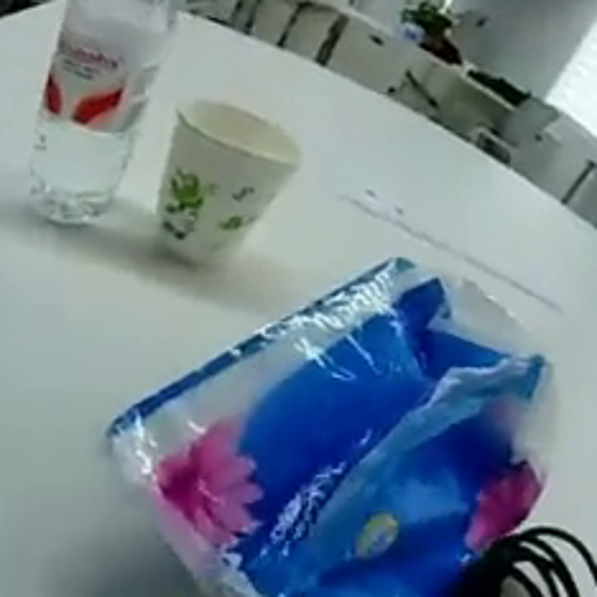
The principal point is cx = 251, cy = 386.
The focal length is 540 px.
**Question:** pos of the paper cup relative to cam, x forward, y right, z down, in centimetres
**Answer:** [25.8, -1.1, -10.7]

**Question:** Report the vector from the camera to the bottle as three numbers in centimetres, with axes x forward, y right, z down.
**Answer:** [21.0, -6.1, -17.1]

